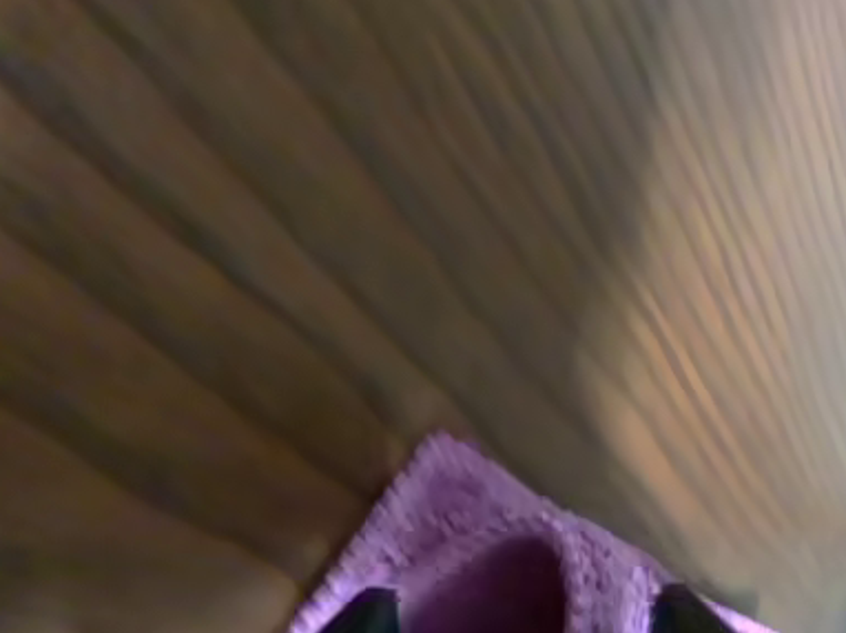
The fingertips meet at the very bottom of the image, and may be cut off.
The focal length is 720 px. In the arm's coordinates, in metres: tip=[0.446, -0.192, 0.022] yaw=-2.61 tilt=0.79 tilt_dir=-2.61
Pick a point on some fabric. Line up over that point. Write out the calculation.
Fabric: pixel (523, 592)
Where the gripper would land: (378, 521)
Offset right in the image ~ 0.015 m
Offset up in the image ~ -0.014 m
Image right, in the arm's axes = (cos(yaw), sin(yaw)) = (cos(-2.61), sin(-2.61)) = (-0.862, -0.507)
Image up, in the arm's axes = (-sin(yaw), cos(yaw)) = (0.507, -0.862)
Move = offset right * image right + offset up * image up = 0.015 * (-0.862, -0.507) + (-0.014) * (0.507, -0.862) = (-0.020, 0.004) m
New position = tip + move = (0.446, -0.192) + (-0.020, 0.004) = (0.426, -0.188) m
Distance to move = sqrt((-0.020)**2 + 0.004**2) = 0.02040 m
Lined up before moving (within 0.02 m)? 0.02040 >= 0.02, so no
